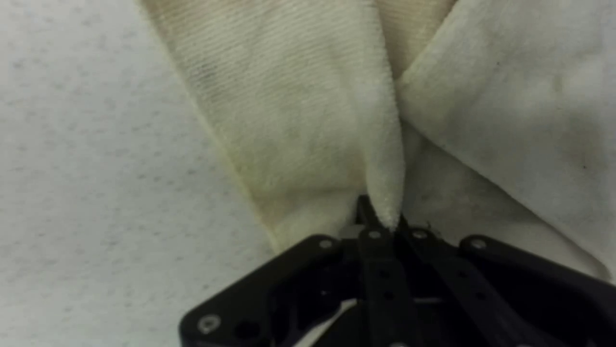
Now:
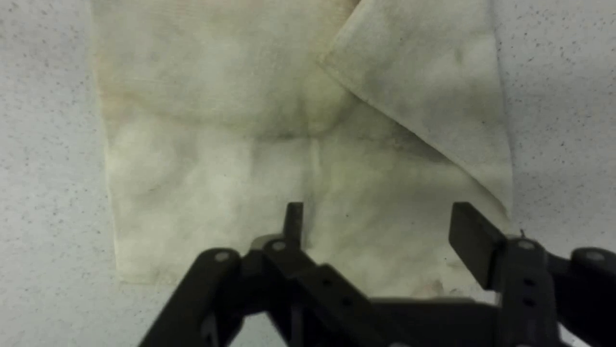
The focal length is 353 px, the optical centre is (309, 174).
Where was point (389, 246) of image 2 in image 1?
out of view
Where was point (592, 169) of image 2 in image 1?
hidden
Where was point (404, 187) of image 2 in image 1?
hidden
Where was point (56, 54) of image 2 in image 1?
out of view
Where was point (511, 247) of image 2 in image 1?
on the gripper
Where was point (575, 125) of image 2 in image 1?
hidden
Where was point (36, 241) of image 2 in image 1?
out of view
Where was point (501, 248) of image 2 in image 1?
on the gripper
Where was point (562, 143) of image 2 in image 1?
hidden
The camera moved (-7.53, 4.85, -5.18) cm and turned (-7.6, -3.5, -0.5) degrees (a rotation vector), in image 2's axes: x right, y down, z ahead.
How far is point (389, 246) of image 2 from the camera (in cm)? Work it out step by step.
In image 1: out of view, so can't triangulate
Depth ≈ 27.1 cm
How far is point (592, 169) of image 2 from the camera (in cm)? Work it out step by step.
In image 1: hidden, so can't triangulate
Depth ≈ 25.7 cm
